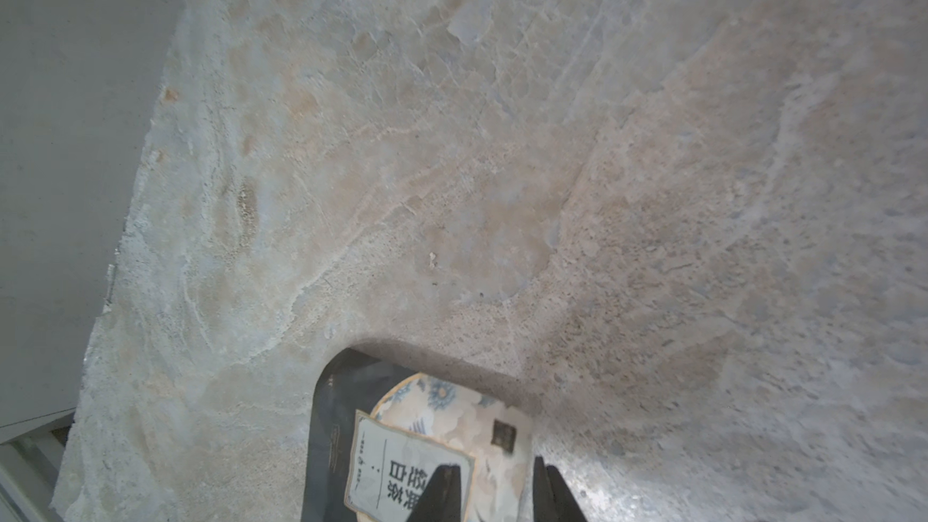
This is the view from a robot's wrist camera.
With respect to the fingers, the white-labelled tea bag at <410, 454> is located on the left.
